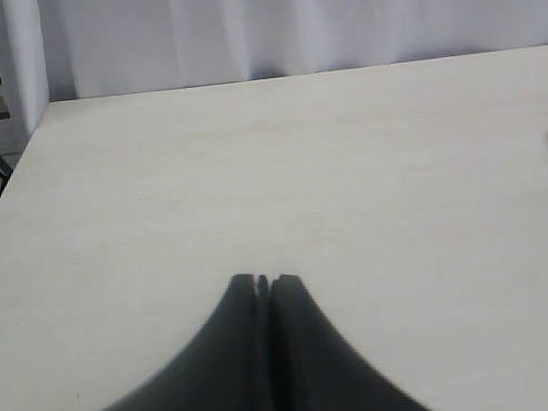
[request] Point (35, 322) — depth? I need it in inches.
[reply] 14.9 inches
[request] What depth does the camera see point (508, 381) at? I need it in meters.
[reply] 0.295 meters
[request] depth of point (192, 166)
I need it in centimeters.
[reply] 52.1 centimeters
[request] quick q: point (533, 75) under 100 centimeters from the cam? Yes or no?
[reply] yes
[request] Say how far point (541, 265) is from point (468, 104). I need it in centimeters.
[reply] 24.6 centimeters
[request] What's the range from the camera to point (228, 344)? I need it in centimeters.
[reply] 8.5 centimeters
